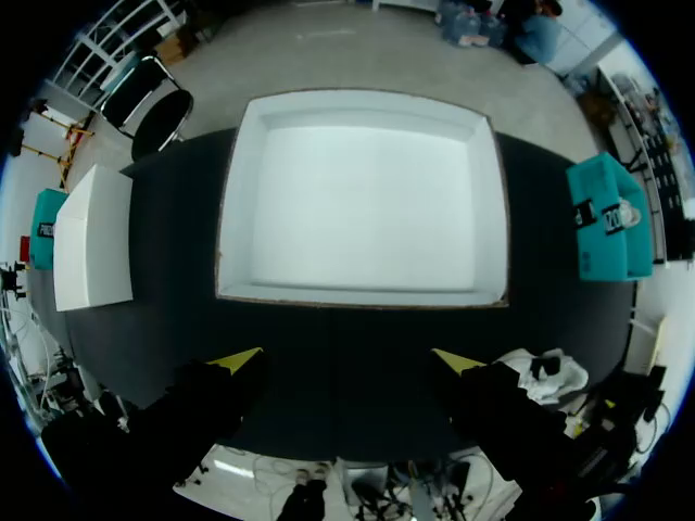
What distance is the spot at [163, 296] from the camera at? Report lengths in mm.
Close to 350 millimetres.
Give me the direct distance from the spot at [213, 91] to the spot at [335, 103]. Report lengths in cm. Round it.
My estimate is 75 centimetres.
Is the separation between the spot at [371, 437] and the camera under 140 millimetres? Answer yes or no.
no
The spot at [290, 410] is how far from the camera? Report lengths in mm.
348 millimetres.
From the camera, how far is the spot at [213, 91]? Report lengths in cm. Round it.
Maybe 58 centimetres.
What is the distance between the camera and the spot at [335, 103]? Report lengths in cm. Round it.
Roughly 28 centimetres from the viewpoint.
